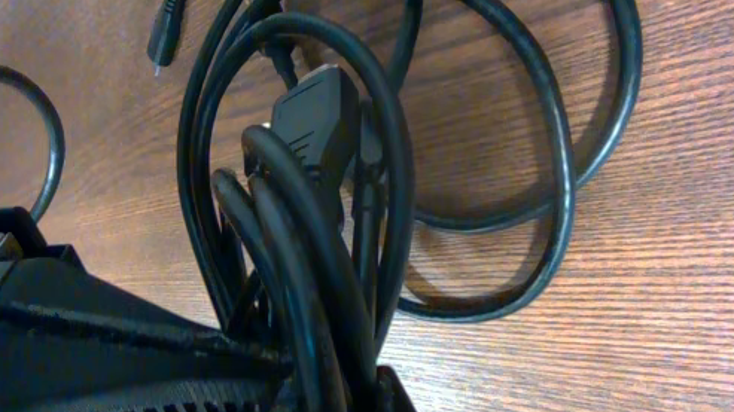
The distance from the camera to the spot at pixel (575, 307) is 0.148 metres.
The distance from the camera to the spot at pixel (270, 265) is 0.091 metres.
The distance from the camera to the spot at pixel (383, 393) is 0.078 metres.
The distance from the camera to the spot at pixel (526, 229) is 0.154 metres.
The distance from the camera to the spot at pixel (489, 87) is 0.156 metres.
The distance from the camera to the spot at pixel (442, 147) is 0.168 metres.
